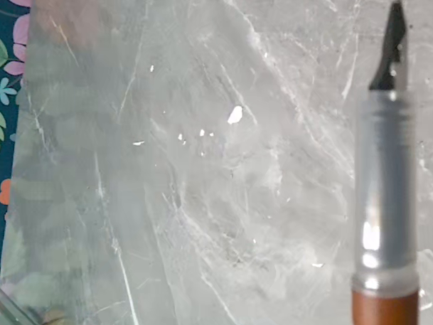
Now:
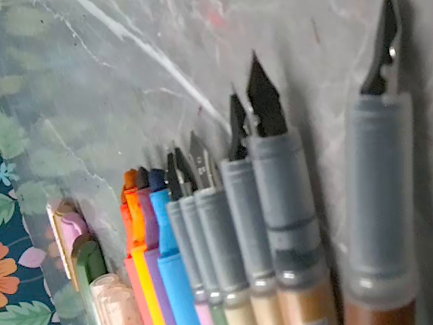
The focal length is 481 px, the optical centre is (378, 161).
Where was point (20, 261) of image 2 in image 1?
out of view
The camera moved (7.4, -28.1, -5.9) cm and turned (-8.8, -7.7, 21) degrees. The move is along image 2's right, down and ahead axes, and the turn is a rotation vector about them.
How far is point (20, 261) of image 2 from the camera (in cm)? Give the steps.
In image 1: out of view, so can't triangulate
Depth by eye ~ 73.5 cm
